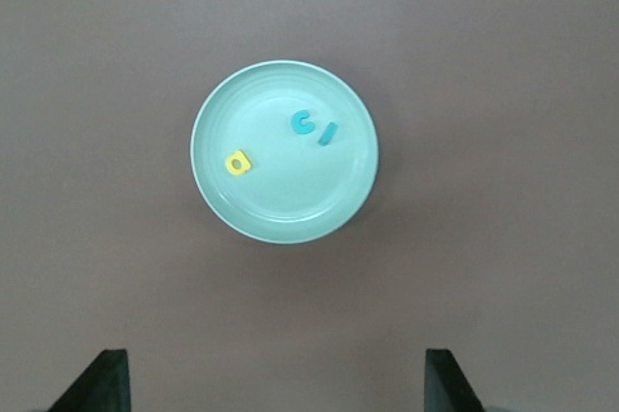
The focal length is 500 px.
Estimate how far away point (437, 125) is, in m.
0.550
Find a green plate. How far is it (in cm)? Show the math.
Position in the image: (284, 140)
Endpoints: (191, 152), (377, 152)
Size in the image = 377 − 191 = 186 px
Real size ≈ 19.8 cm
Distance = focal length × real size ÷ size in the image = 500 × 19.8 ÷ 186 = 53.2 cm
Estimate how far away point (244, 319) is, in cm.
60.4
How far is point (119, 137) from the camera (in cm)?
55.4
